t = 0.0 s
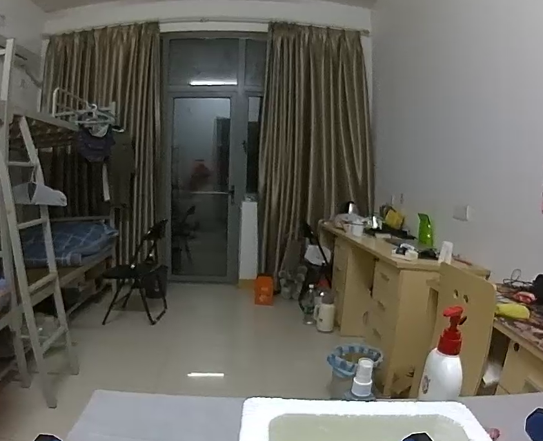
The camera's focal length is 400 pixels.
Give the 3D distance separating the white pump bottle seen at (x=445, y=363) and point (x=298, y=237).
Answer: 3.26 m
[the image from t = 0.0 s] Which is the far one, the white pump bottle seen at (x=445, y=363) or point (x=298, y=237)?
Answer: Point (x=298, y=237)
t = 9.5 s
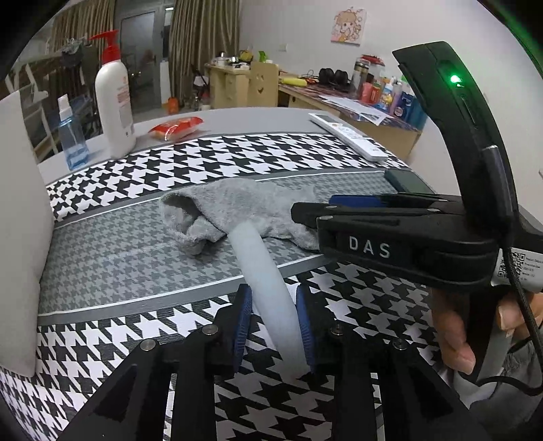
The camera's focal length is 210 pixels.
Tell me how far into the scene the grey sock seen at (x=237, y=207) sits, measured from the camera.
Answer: 0.16 m
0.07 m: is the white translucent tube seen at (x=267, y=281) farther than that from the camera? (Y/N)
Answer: Y
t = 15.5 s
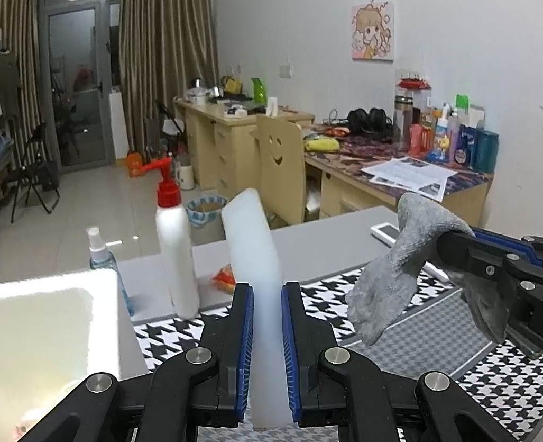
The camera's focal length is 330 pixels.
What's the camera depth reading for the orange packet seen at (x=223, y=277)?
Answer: 0.46 m
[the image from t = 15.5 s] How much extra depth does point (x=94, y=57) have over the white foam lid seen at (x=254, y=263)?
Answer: 2.85 m
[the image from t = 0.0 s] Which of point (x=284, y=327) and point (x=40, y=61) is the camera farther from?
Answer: Point (x=40, y=61)
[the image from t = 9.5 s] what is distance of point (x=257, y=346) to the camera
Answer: 0.11 m
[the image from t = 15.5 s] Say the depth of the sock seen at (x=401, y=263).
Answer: 0.16 m
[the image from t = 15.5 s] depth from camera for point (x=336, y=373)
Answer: 0.08 m
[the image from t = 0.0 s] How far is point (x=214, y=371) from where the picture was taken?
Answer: 2.13 m
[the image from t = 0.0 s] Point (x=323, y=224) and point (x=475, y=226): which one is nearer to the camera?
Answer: Point (x=475, y=226)
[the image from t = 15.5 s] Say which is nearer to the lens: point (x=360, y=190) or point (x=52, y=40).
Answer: Point (x=360, y=190)
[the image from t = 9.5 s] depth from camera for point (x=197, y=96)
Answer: 2.27 m
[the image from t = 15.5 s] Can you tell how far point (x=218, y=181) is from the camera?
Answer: 2.30 m
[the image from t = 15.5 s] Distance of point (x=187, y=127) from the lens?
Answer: 2.85 m
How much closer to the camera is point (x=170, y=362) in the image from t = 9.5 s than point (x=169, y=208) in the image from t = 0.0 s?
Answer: 3.89 m
